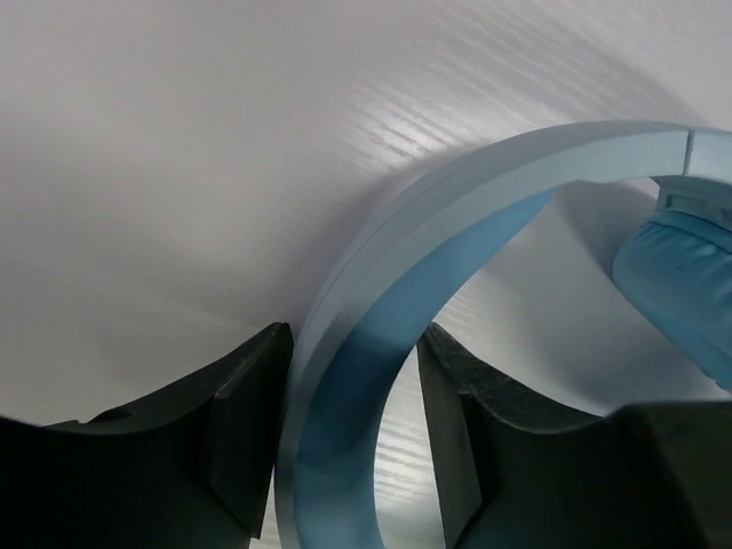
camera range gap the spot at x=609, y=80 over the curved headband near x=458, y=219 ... 6.5 centimetres
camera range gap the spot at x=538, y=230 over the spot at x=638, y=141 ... 7.5 centimetres
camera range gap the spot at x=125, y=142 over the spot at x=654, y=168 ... 3.9 centimetres
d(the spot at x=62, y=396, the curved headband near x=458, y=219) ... 13.4 centimetres
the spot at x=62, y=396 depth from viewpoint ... 14.0 centimetres
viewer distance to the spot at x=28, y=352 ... 13.5 centimetres
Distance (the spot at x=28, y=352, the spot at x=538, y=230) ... 17.4 centimetres
